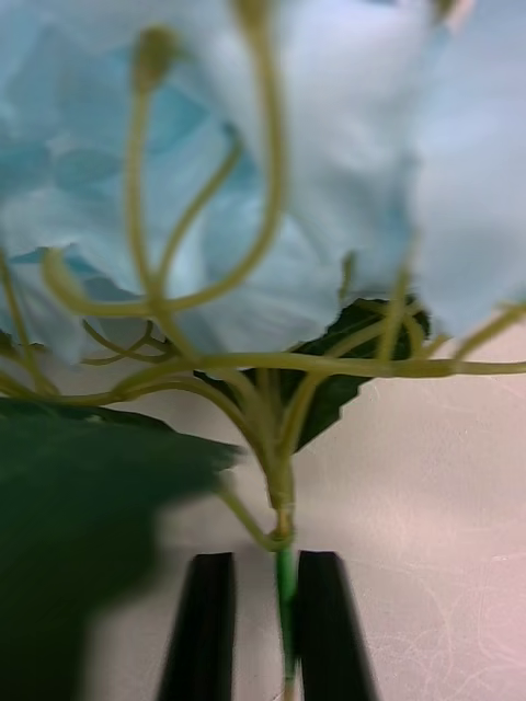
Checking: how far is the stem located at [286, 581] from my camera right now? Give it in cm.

10.8 cm

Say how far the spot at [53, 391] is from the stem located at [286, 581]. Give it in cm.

7.6 cm

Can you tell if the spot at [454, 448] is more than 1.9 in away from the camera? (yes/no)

yes

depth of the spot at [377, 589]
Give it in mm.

111 mm

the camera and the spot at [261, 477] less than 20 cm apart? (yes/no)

yes

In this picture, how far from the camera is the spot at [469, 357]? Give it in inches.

4.6 in

